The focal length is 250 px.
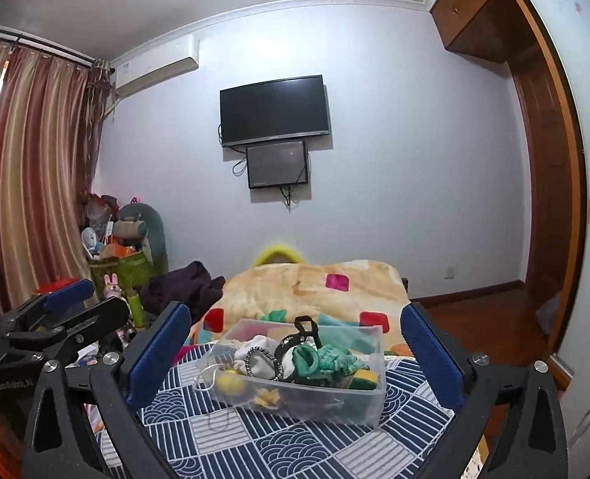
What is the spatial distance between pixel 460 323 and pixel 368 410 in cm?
158.3

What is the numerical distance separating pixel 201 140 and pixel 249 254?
0.905 m

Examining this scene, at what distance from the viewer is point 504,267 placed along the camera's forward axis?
5.208ft

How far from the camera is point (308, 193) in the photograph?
5.391ft

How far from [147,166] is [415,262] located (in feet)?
7.188

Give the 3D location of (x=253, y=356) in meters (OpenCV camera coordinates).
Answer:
(-0.059, 0.167, 0.329)

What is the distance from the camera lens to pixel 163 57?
4.652 feet

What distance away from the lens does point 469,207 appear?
5.044 ft

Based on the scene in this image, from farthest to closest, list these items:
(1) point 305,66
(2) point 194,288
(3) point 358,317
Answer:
(1) point 305,66, (2) point 194,288, (3) point 358,317

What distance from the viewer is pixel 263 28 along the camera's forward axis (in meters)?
1.435

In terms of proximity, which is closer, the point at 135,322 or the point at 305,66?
the point at 135,322

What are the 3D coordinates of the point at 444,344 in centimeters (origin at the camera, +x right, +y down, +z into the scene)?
(5.9, 4.2, 8.1)

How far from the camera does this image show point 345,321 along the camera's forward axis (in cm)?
67.8

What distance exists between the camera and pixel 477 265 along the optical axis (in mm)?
1614

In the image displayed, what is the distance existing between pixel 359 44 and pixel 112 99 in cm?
222.0

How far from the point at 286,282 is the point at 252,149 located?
3.331 feet

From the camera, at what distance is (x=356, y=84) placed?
1.466 meters

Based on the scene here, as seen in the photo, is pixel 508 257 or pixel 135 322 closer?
pixel 135 322

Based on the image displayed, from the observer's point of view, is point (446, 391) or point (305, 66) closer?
point (446, 391)

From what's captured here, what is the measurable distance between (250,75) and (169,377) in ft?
6.070

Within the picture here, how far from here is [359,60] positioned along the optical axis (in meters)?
1.422

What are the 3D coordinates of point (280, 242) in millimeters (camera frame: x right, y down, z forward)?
(-100, 19, 1725)

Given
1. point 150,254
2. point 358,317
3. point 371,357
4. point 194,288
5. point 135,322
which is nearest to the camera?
point 371,357
